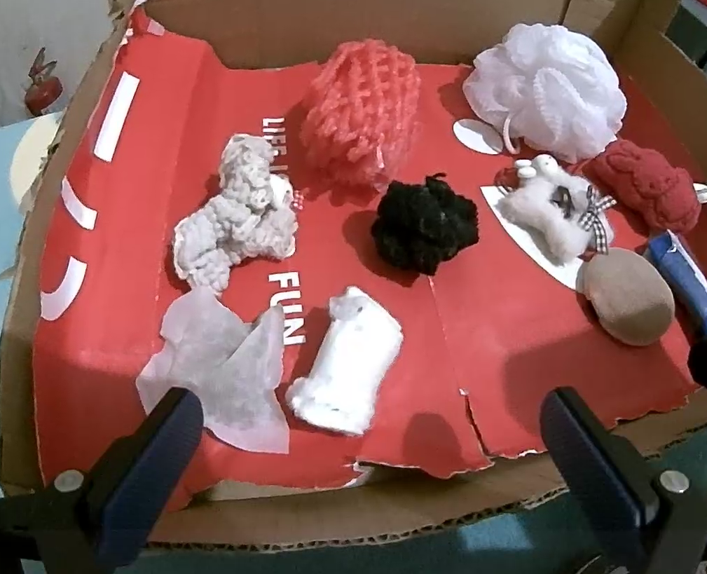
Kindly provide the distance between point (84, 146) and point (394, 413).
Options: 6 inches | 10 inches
6 inches

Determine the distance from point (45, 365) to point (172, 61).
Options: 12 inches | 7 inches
7 inches

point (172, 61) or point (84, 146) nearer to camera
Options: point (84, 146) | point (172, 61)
point (84, 146)

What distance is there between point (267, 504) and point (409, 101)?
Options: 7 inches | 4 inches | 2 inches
7 inches

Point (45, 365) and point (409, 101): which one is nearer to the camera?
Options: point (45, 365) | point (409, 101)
point (45, 365)

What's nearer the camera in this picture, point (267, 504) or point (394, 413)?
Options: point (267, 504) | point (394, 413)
point (267, 504)

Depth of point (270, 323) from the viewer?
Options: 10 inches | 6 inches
6 inches

